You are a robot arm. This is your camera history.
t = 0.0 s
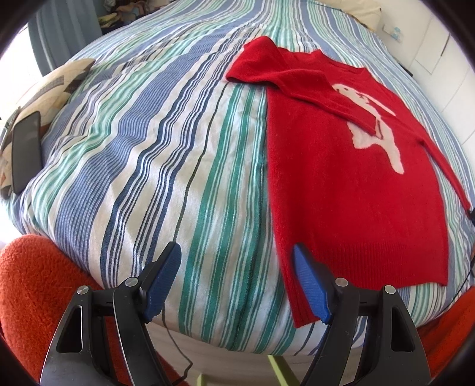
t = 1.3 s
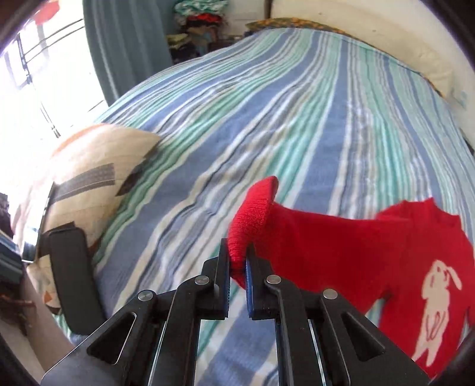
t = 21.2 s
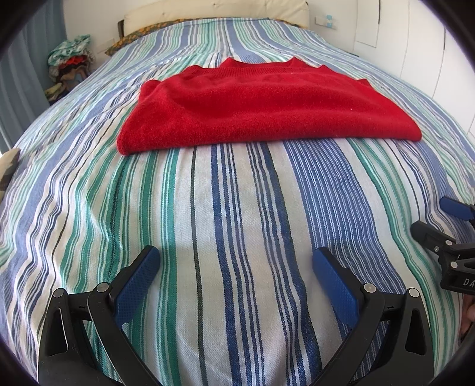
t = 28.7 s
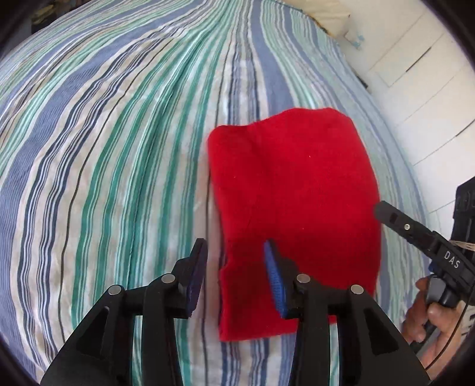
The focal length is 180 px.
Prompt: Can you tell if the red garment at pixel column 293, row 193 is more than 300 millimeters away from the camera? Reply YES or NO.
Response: NO

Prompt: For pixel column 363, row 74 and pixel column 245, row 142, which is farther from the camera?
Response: pixel column 363, row 74

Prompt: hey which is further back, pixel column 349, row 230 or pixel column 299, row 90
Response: pixel column 299, row 90

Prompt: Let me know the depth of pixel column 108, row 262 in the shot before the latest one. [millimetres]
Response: about 87 millimeters

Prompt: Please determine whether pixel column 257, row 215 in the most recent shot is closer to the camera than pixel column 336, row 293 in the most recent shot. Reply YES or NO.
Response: NO

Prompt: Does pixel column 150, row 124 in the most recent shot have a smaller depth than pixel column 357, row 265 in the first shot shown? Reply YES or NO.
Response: NO

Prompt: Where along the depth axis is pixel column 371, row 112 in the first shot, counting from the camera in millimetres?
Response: about 231 millimeters

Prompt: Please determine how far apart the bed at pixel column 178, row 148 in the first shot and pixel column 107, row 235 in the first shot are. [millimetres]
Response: about 106 millimeters

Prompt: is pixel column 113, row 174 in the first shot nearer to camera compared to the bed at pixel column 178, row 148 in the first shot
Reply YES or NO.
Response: YES

